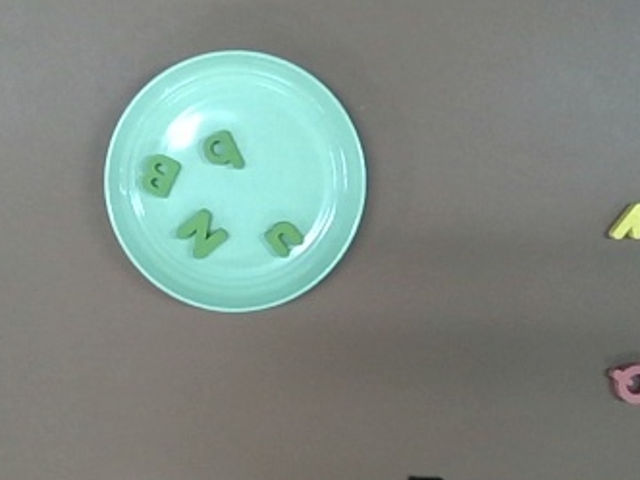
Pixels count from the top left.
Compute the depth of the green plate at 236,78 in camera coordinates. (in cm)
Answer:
57.2 centimeters.
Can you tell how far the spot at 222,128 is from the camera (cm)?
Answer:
58.1 centimeters.
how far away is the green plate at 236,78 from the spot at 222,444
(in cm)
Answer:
30.0 centimeters.
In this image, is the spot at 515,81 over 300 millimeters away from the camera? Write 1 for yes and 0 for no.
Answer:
1
